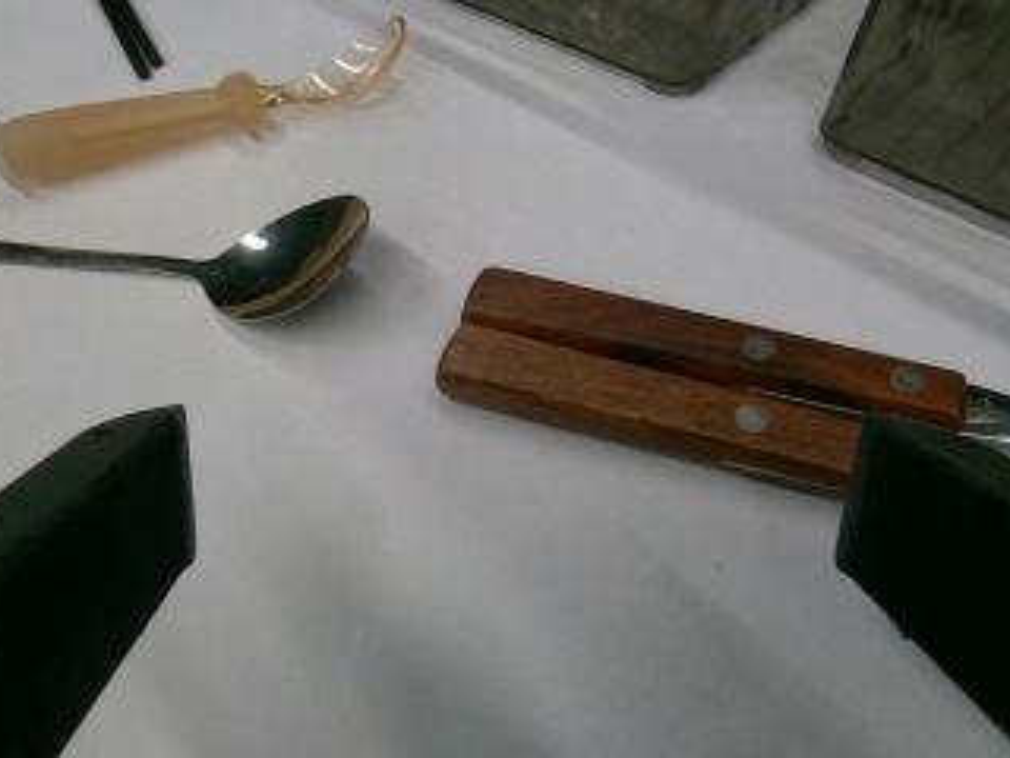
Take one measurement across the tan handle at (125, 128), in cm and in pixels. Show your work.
True size ~ 1.6 cm
Opposite edges: (120, 102), (131, 158)
Size in pixels = sqrt((131 - 120)**2 + (158 - 102)**2) = 57 px
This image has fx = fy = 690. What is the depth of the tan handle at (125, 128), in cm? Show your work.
Distance = focal length * true size / size in pixels = 690 * 1.6 / 57 = 19.4 cm
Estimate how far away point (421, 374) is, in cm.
15.1
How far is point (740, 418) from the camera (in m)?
0.127
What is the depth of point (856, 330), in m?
0.146
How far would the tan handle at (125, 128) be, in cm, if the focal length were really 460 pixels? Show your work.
Distance = focal length * true size / size in pixels = 460 * 1.6 / 57 = 12.9 cm
